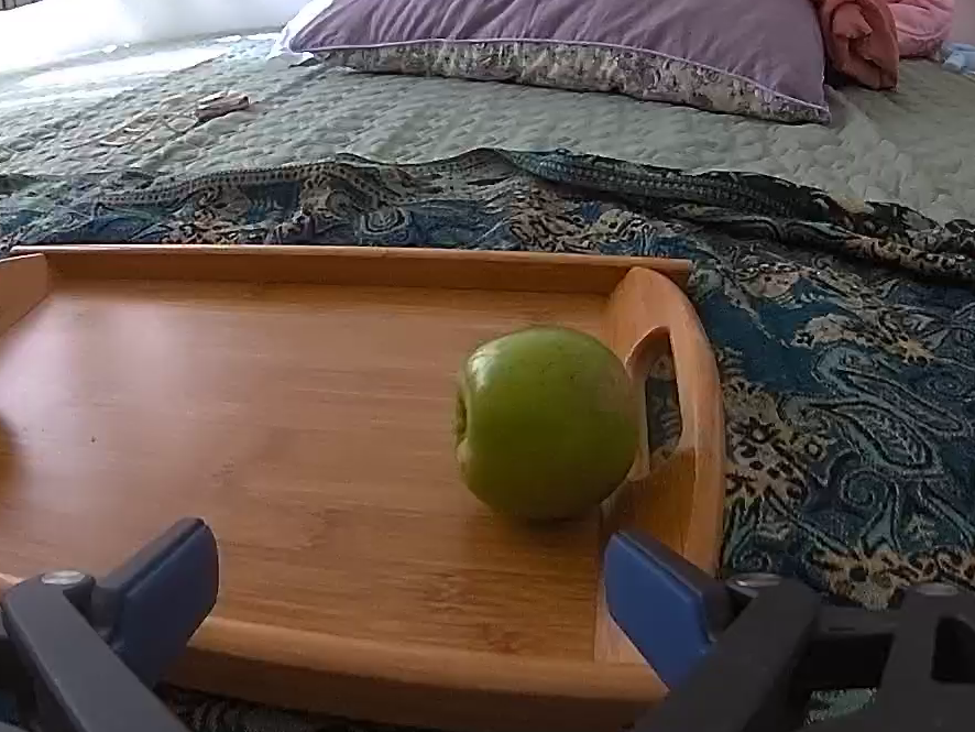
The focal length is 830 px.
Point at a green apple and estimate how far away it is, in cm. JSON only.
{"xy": [543, 402], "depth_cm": 22.5}
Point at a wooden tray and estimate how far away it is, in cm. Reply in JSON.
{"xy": [267, 392], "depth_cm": 32.6}
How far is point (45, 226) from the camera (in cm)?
54.6
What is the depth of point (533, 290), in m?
0.391
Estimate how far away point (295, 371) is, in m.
0.339
